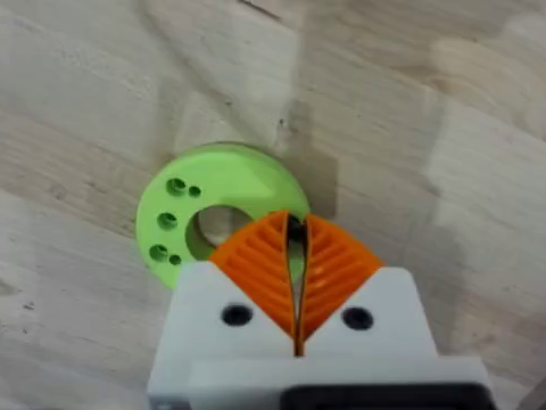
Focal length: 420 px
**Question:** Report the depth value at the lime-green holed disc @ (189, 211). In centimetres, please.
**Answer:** About 20.4 centimeters

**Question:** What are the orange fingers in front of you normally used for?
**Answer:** Gripping and picking up objects

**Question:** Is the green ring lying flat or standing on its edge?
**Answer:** Lying flat

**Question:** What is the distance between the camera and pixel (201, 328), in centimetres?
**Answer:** About 13.6 centimeters

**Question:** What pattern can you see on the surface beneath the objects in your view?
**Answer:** The surface has a light wood grain with some darker streaks.

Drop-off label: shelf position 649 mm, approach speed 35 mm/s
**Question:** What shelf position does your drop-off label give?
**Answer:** The label gives a shelf position of 649 mm.

